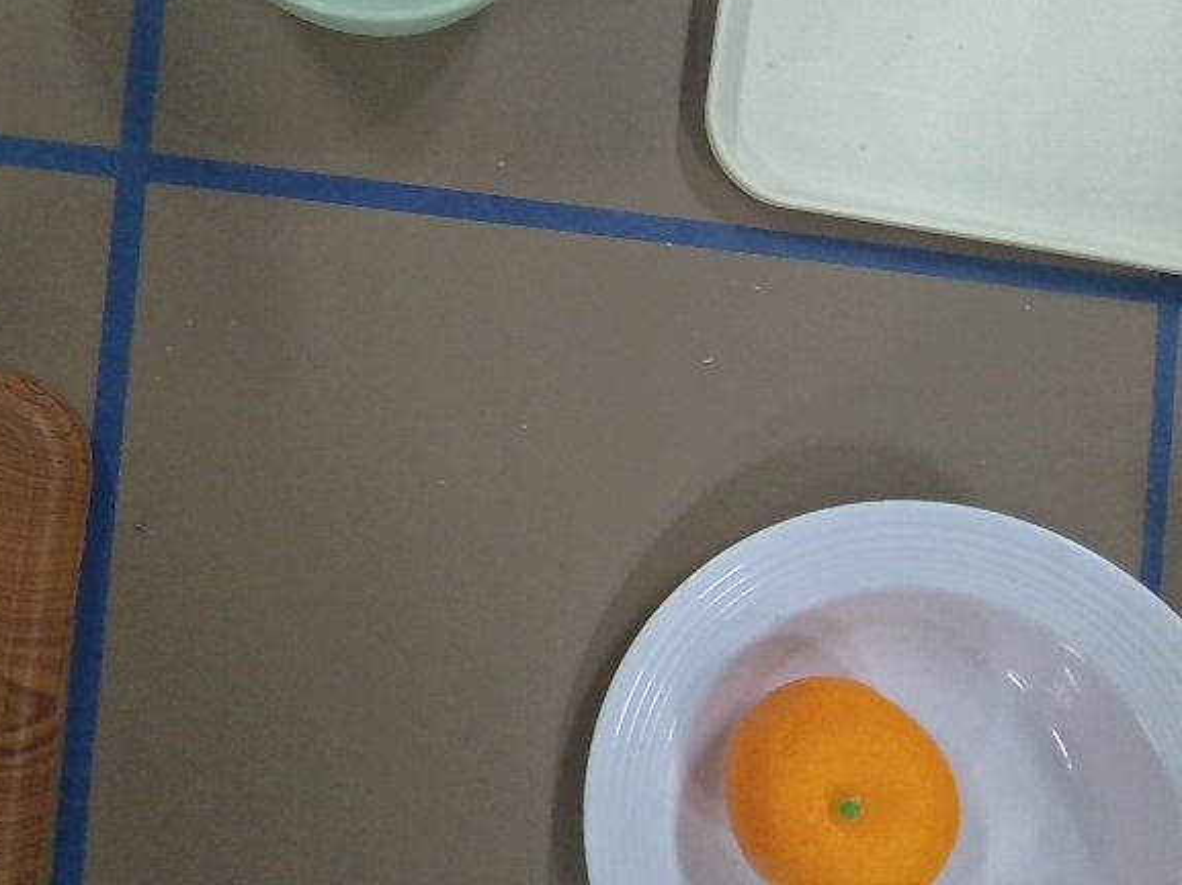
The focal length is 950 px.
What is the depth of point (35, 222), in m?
0.322
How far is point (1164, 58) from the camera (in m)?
0.380
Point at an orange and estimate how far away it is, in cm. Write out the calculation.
Pixel: (842, 797)
Opposite edges: (726, 780), (953, 780)
Apparent size = 953 - 726 = 227 px
Physical size ≈ 7.7 cm
Distance = focal length · physical size / apparent size = 950 · 7.7 / 227 = 32.2 cm
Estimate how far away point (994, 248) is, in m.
0.372
